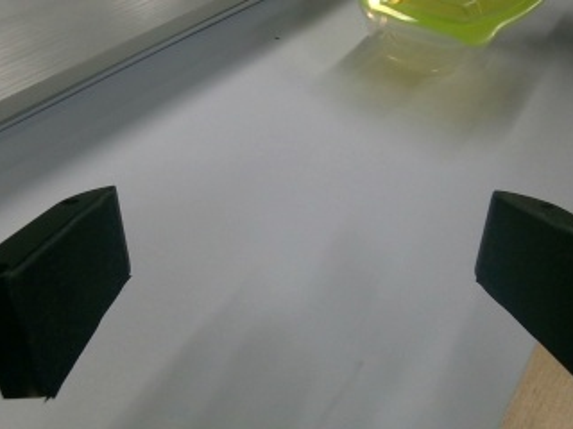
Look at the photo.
Estimate how far from the lens the point at (x=276, y=49) is. (Unit: millimeters)
Answer:
About 247 mm.
Which sits in front relative to the camera, the point at (x=208, y=231) or the point at (x=405, y=344)?
Answer:
The point at (x=405, y=344).
From the point at (x=550, y=385), how far is the point at (x=400, y=283)? (Unit: millimeters)
Answer:
About 61 mm.
depth of the point at (x=360, y=18)
(Unit: millimeters)
Answer:
About 278 mm.
Is it more than 200 mm from the camera to the point at (x=550, y=385)?
Answer:
No.
From where the camera is, is the point at (x=151, y=383) the more distant one compared to the point at (x=400, y=283)?
Answer:
No.
Straight-line distance, the point at (x=360, y=18) to the point at (x=151, y=383)? (Unit: millimeters)
Answer:
About 267 mm.
